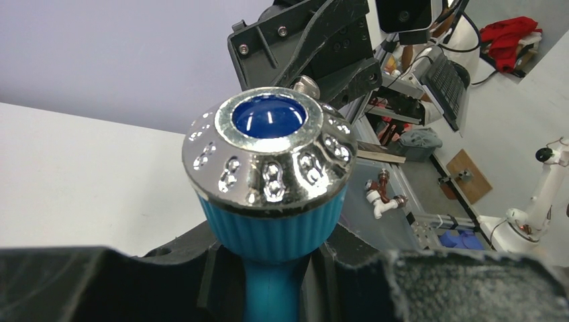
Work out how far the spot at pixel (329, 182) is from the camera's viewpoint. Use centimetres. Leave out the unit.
6.3

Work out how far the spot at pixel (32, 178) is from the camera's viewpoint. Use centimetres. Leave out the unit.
61.1

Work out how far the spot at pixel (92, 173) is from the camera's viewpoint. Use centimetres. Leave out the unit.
66.7

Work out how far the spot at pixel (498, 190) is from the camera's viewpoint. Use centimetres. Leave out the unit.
229.6

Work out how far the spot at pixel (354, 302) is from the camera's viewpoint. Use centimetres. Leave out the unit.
4.4

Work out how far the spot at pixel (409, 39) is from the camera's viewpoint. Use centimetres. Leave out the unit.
22.9

